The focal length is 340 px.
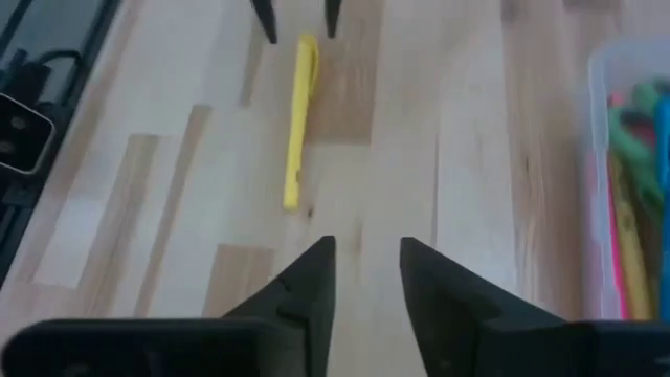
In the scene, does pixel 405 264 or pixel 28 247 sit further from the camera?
pixel 28 247

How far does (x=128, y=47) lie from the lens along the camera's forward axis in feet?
0.92

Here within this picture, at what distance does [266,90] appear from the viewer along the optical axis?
0.25 meters

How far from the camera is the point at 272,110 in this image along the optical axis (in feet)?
0.80

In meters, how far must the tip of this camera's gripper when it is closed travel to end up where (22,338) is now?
0.09

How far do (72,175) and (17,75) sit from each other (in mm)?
75

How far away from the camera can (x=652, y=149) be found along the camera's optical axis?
0.564 ft

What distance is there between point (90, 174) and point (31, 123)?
0.05 m

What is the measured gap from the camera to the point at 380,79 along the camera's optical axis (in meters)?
0.24

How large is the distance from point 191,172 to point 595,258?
0.782 ft

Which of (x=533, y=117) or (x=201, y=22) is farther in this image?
(x=201, y=22)

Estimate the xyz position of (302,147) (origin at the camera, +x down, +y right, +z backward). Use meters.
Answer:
(-0.030, -0.023, -0.228)

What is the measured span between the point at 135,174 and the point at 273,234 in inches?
4.41

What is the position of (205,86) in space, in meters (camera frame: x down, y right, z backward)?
(-0.080, -0.099, -0.257)

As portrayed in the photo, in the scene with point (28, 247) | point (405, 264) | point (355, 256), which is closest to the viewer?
point (405, 264)

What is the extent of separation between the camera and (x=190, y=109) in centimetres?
25.1

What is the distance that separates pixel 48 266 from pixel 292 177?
0.17m

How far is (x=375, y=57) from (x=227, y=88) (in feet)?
0.37

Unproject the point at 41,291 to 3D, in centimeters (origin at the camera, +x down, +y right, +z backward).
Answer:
(6.3, -18.9, -21.6)

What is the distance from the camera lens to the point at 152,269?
0.21 m

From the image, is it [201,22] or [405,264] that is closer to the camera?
[405,264]

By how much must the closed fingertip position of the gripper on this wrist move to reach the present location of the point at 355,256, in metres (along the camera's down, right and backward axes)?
(0.019, 0.001, -0.092)

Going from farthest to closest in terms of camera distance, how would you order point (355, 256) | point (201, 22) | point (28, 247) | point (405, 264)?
1. point (201, 22)
2. point (28, 247)
3. point (355, 256)
4. point (405, 264)

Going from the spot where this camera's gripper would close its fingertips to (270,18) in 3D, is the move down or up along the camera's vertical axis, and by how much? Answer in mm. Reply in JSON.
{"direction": "up", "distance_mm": 112}

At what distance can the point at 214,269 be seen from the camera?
8.18 inches

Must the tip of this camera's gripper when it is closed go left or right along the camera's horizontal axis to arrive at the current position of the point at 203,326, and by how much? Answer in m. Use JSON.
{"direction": "left", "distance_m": 0.024}

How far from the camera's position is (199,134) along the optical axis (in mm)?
243
